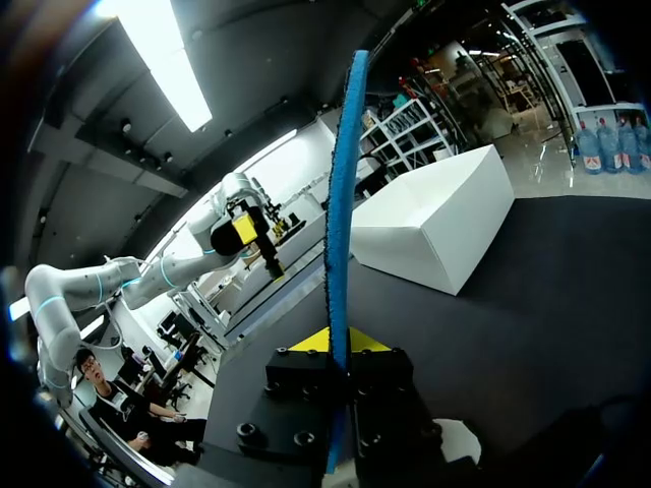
**Question:** Guess how far point (346, 110) is from the lens. (in m) Number only.
**Answer:** 0.07

**Question:** Point (383, 107): how much farther than point (496, 295), in m? Number only.
**Answer:** 2.74

**Question:** For this image, determine the depth of point (309, 275). (in m) Number only.
**Answer:** 1.09

**Question:** How far would I have to move to get from point (316, 192) to point (309, 275) in a straight line, in m? Number only.
**Answer:** 3.30

**Question:** Give an estimate of the distance between point (383, 107) and point (247, 165). (in m) Number only.
**Answer:** 3.00

**Question:** How far is point (346, 110) from point (293, 106), in m? Number only.
**Answer:** 5.38

**Question:** Is point (316, 192) at less than 2.1 m from the camera? (yes/no)
**Answer:** no

